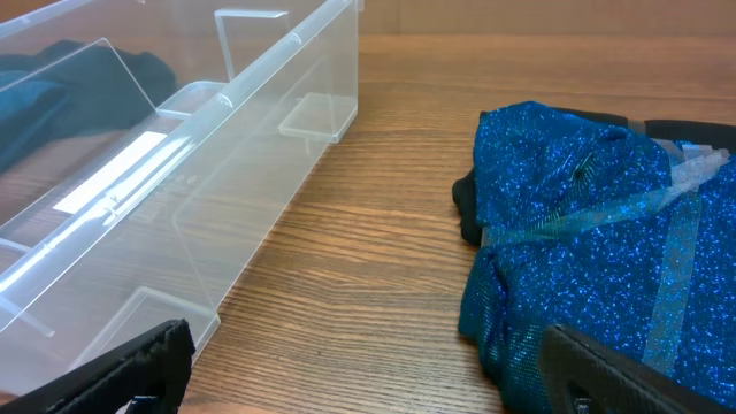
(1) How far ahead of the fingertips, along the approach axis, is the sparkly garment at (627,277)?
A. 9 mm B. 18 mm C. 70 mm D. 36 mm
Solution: C.
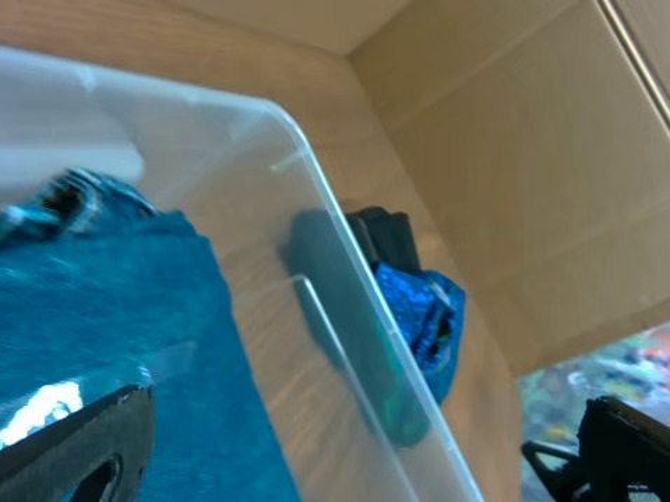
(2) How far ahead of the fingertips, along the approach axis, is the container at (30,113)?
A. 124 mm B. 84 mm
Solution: B.
